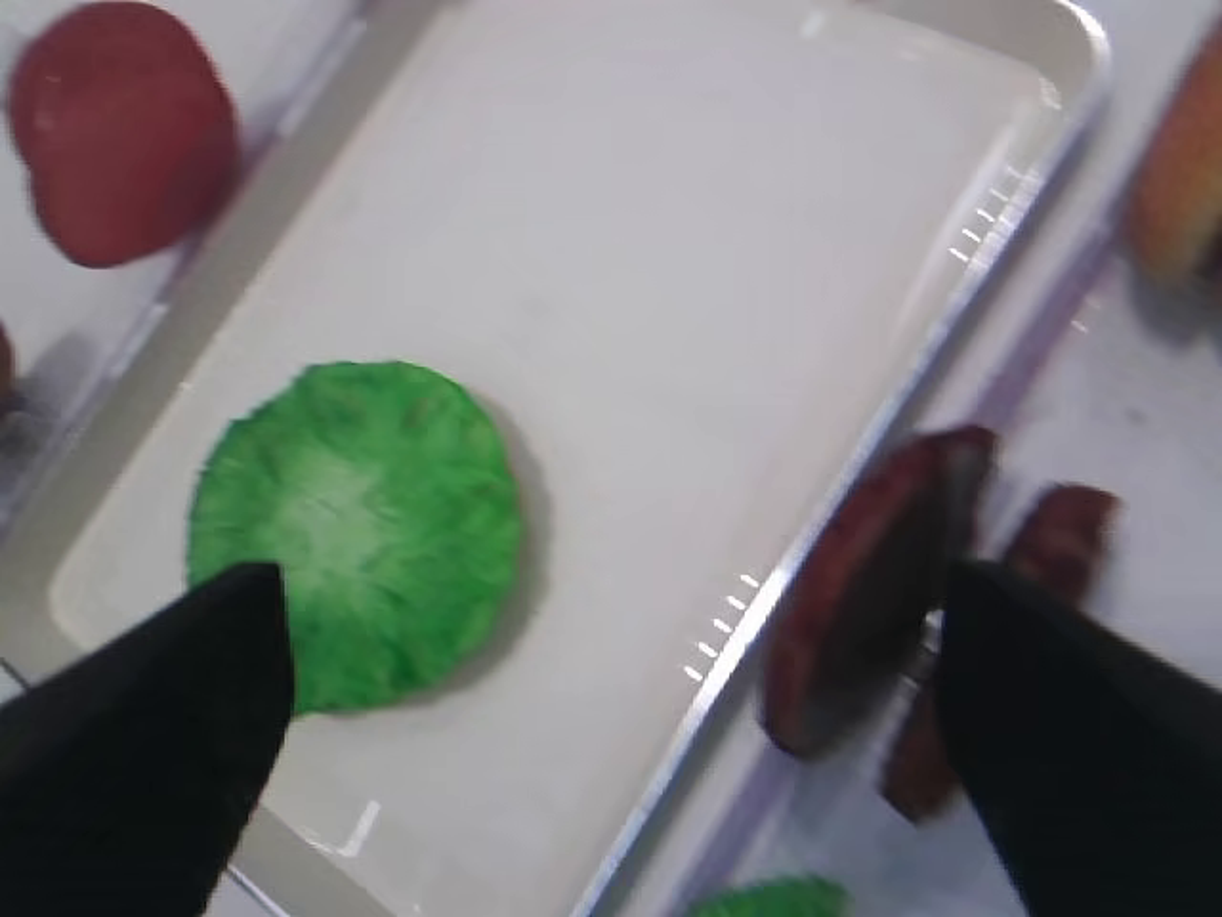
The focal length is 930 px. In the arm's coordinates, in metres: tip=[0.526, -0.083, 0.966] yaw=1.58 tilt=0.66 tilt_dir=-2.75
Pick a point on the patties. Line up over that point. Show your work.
Patties: pixel (871, 593)
Where the gripper would land: (764, 636)
Offset right in the picture ≈ 0.032 m
Offset up in the picture ≈ 0.009 m
Picture right, in the arm's axes = (cos(yaw), sin(yaw)) = (cos(1.58), sin(1.58)) = (-0.009, 1.000)
Picture up, in the arm's axes = (-sin(yaw), cos(yaw)) = (-1.000, -0.009)
Move = offset right × picture right + offset up × picture up = 0.032 × (-0.009, 1.000) + 0.009 × (-1.000, -0.009) = (-0.009, 0.032) m
Target = tip + move = (0.526, -0.083) + (-0.009, 0.032) = (0.517, -0.051) m
Distance to move = √((-0.009)² + 0.032²) = 0.033 m
Lined up to begin with (within 0.02 m)? 0.033 ≥ 0.02, so no
